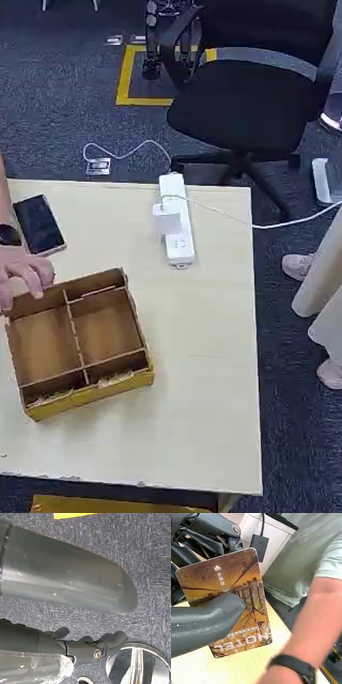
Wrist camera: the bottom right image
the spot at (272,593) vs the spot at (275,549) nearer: spot at (275,549)
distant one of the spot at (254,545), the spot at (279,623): spot at (279,623)
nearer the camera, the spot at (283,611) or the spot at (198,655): spot at (198,655)
